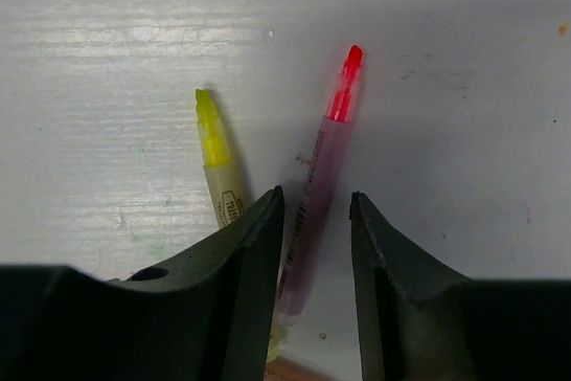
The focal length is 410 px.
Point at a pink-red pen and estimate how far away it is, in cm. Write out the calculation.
Pixel: (296, 279)
Edges: (285, 323), (356, 46)
Apparent span = sqrt((356 - 285)**2 + (323 - 46)**2) = 286 px
Physical span ~ 11.2 cm
Distance from the camera = focal length * physical span / apparent span = 410 * 11.2 / 286 = 16.1 cm
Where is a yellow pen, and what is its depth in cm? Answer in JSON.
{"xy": [222, 172], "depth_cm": 14.2}
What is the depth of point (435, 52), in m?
0.15
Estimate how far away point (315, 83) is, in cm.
14.5
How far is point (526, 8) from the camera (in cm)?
14.7
